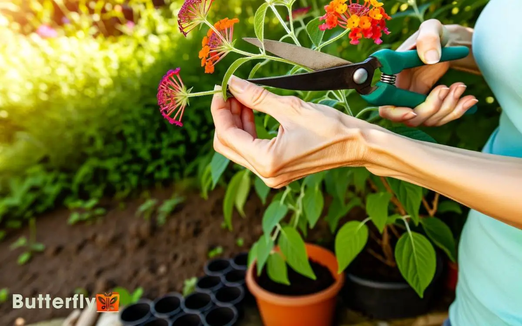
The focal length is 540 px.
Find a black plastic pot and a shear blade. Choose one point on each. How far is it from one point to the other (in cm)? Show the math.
Black plastic pot: at (389, 296), depth ~ 101.9 cm
Shear blade: at (299, 54), depth ~ 52.2 cm
Offset across the image ~ 41.1 cm
Depth offset = 101.9 - 52.2 = 49.7 cm
Straight-line distance = sqrt(offset across the image**2 + depth offset**2) = sqrt(41.1**2 + 49.7**2) = 64.5 cm
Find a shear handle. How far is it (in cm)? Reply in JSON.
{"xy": [413, 58], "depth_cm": 53.9}
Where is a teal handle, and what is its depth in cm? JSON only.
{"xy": [399, 97], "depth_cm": 53.6}
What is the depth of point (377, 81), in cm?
52.6
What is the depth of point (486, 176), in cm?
44.2
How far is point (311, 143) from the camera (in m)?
0.48
